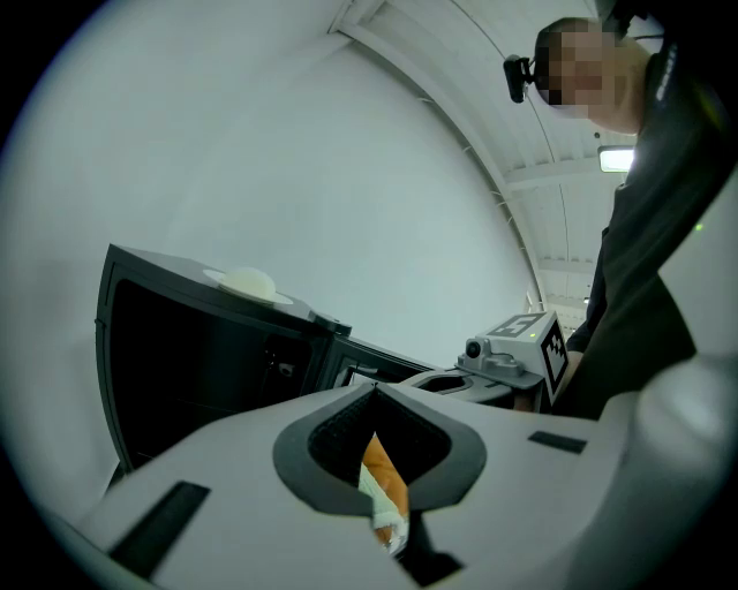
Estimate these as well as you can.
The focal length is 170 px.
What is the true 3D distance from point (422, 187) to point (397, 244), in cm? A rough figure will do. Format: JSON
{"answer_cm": 45}
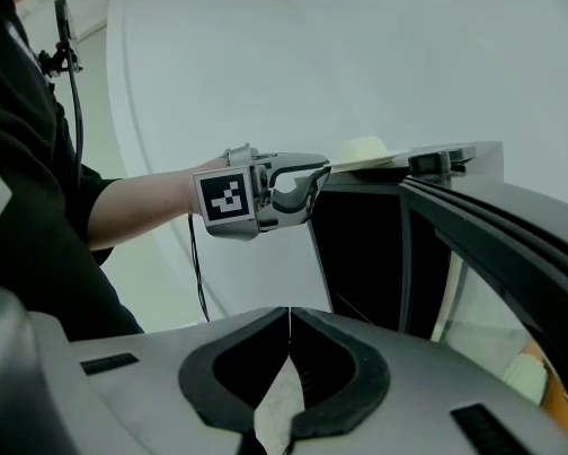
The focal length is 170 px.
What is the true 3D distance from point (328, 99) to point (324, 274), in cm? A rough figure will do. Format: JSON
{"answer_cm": 81}
